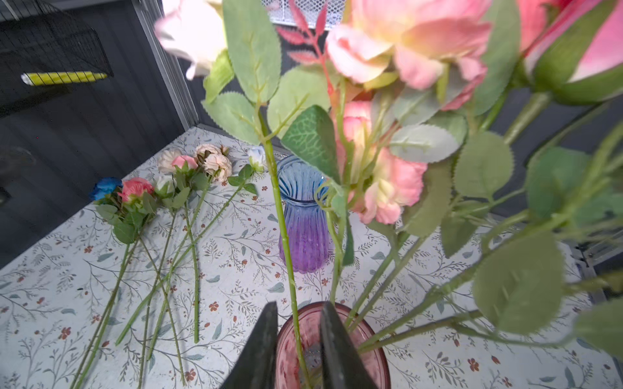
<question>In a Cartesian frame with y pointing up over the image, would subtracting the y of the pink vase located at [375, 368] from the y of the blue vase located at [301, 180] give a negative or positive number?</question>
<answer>positive</answer>
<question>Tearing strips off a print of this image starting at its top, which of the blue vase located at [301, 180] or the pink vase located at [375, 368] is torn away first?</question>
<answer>the blue vase</answer>
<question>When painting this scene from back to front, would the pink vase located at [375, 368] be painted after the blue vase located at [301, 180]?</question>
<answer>yes</answer>
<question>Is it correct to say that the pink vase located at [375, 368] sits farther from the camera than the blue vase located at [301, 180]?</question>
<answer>no</answer>
